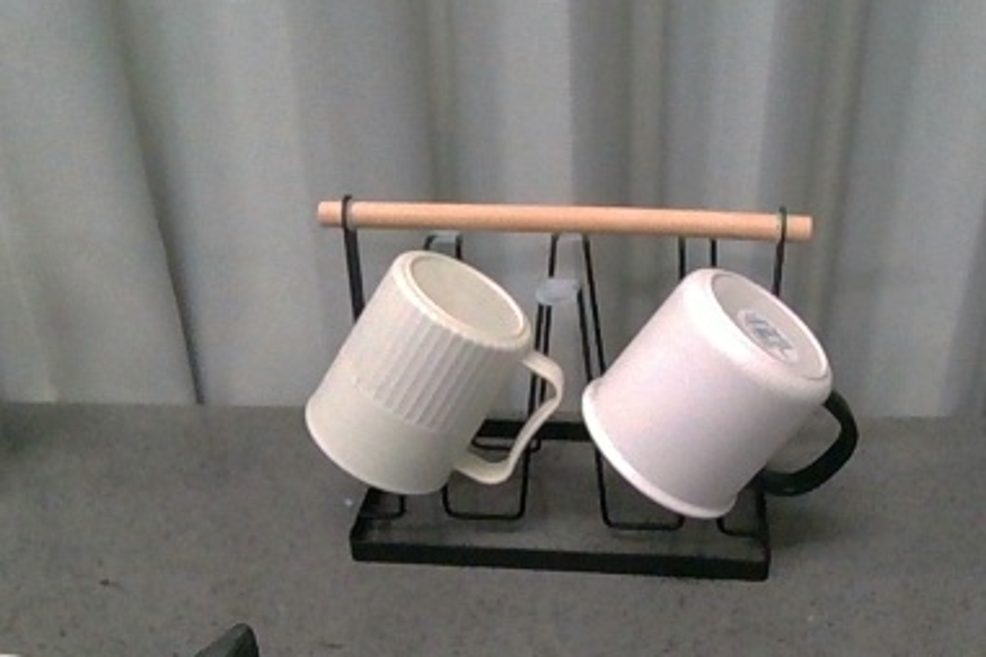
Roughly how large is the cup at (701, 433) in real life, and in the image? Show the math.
Real size ~ 11.2 cm
Edge pixels: (641, 494), (806, 329)
Size in pixels = sqrt((806 - 641)**2 + (494 - 329)**2) = 233 px
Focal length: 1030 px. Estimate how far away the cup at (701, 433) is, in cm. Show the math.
Depth = focal length * real size / size in pixels = 1030 * 11.2 / 233 = 49.5 cm
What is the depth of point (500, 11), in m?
0.579
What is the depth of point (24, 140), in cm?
59.6
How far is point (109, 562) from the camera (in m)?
0.556
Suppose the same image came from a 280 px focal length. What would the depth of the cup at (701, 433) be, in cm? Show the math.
Depth = focal length * real size / size in pixels = 280 * 11.2 / 233 = 13.5 cm
